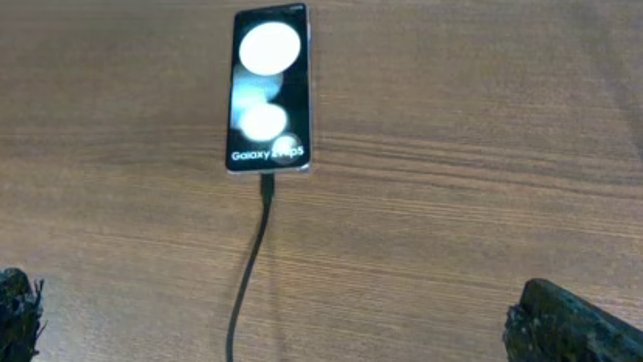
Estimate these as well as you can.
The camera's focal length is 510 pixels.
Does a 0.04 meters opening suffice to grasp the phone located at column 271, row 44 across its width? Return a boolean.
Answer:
False
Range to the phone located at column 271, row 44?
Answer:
18.2 inches.
